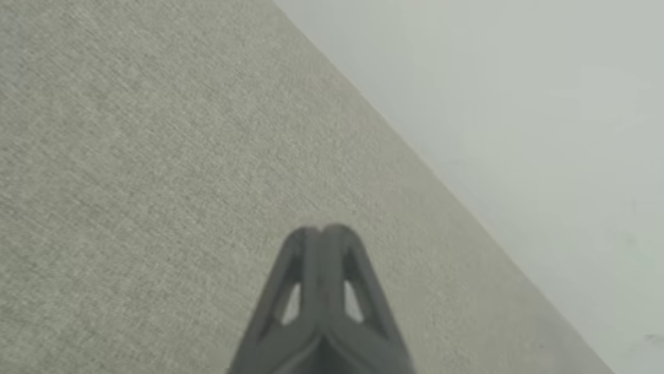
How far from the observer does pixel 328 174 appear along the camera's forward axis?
0.340 metres

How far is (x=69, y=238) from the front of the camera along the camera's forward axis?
0.195m

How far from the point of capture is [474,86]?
2.099ft

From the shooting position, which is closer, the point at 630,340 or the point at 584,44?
the point at 584,44

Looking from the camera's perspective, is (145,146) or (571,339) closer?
(145,146)

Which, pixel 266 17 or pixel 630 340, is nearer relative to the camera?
pixel 266 17

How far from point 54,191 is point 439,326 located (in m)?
0.226

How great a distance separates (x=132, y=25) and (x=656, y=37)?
52.0 centimetres

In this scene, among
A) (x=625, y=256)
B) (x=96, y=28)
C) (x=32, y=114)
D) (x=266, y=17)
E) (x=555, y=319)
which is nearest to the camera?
(x=32, y=114)

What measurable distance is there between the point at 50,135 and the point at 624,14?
54.9 centimetres

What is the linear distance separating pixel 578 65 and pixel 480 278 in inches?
11.80

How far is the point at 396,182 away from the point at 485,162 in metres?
0.321

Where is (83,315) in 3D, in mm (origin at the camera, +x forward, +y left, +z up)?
(186, 76, -39)

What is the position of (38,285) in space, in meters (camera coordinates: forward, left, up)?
(0.180, 0.087, -0.029)

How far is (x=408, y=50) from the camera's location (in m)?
0.622

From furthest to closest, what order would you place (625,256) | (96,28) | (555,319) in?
1. (625,256)
2. (555,319)
3. (96,28)

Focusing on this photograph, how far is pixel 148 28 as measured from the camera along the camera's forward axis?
285mm

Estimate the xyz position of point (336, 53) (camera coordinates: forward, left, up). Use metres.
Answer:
(0.631, -0.004, 0.140)

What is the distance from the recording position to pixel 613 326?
84.5 centimetres

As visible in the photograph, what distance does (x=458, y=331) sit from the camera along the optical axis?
36.0 centimetres

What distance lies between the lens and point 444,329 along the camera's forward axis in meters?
0.349

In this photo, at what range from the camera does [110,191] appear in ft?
0.711
